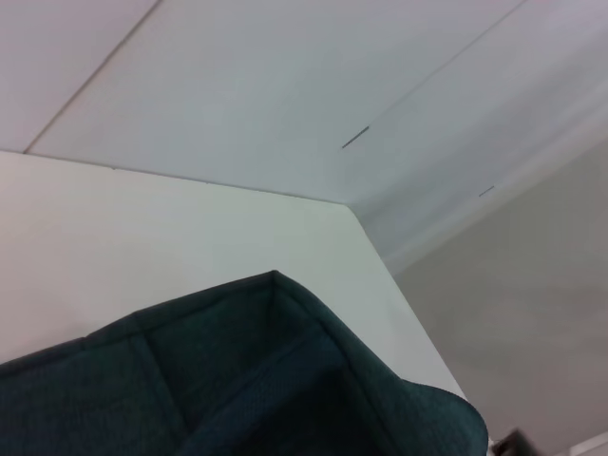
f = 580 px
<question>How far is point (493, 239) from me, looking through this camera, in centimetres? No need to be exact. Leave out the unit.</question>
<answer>158</answer>
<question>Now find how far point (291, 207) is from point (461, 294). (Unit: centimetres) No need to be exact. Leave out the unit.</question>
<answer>99</answer>
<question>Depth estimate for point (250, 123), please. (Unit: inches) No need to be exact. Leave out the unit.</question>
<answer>22</answer>
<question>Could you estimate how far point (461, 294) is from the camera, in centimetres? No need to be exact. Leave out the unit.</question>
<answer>163</answer>
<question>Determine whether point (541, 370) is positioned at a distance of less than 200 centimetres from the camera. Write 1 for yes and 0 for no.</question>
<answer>1</answer>
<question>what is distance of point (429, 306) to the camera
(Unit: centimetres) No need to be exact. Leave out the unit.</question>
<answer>167</answer>
